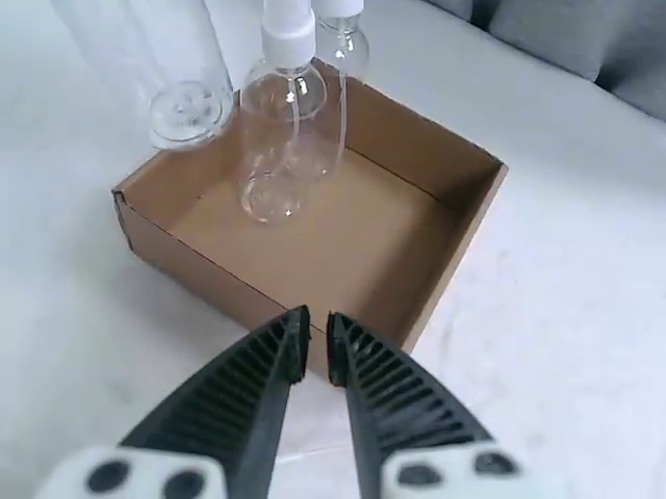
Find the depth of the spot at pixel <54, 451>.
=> 0.217 m
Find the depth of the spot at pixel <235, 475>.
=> 0.078 m
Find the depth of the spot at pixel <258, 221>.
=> 0.292 m
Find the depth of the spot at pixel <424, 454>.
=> 0.078 m
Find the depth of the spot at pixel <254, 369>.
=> 0.107 m
